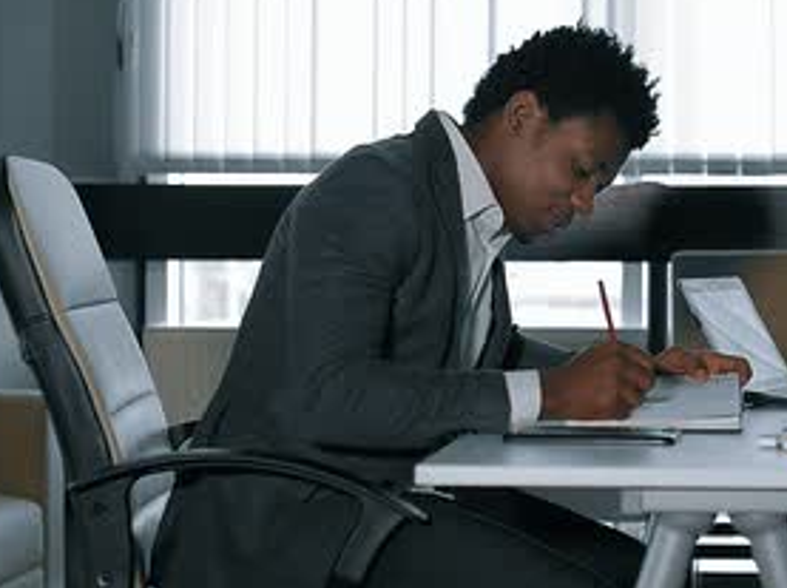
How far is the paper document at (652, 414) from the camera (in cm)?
243.7
